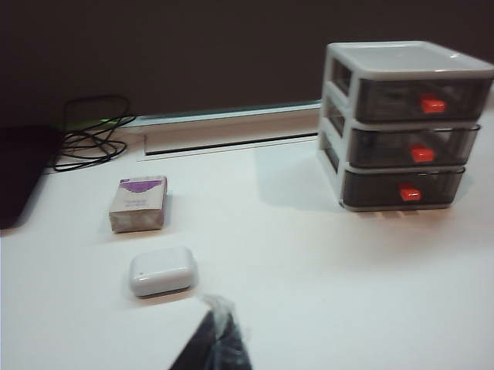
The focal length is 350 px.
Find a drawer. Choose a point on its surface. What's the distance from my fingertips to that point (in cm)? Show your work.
Where the fingertips would meet: pixel (219, 326), depth ~ 9.5 cm
Drawer: pixel (441, 146), depth ~ 37.0 cm
Ahead = object depth - fingertip depth = 37.0 - 9.5 = 27.5 cm
Right of the fingertips ~ 20.7 cm
Down from the fingertips ~ -7.9 cm
Total distance = sqrt(ahead**2 + right**2 + down**2) = sqrt(27.5**2 + 20.7**2 + (-7.9)**2) = 35.3 cm
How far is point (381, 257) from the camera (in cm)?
34.5
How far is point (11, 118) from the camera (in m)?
0.597
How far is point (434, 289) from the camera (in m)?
0.309
